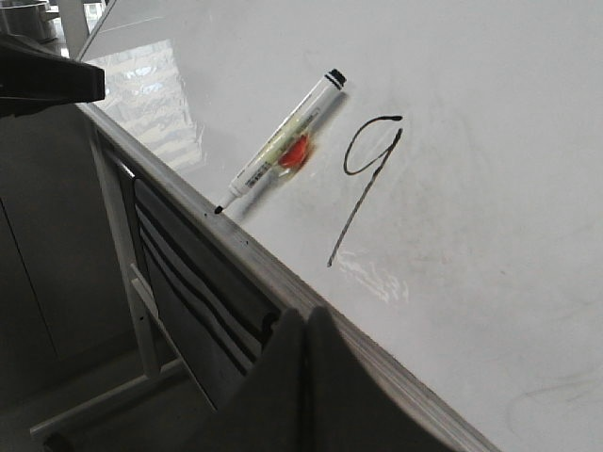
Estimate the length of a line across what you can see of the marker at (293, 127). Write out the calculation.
Actual size ≈ 13.6 cm
Edge pixels: (221, 211), (341, 73)
Apparent size = √((341 − 221)² + (211 − 73)²) = 183 px
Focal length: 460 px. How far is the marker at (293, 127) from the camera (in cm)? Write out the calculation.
Depth = focal length × actual size ÷ apparent size = 460 × 13.6 ÷ 183 = 34.2 cm
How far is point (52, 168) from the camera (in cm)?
100.3
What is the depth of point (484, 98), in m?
0.27
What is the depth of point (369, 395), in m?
0.07
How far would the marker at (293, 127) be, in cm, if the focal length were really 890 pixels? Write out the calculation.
Depth = focal length × actual size ÷ apparent size = 890 × 13.6 ÷ 183 = 66.1 cm
